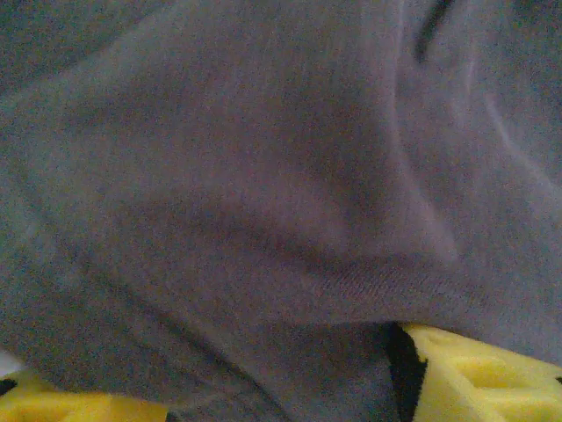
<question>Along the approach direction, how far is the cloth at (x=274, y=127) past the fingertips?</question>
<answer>1.7 cm</answer>
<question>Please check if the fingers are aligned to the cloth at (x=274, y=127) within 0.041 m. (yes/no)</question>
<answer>no</answer>
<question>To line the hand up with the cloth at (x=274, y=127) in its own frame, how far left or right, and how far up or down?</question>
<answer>left: 0.2 cm, up: 5.4 cm</answer>
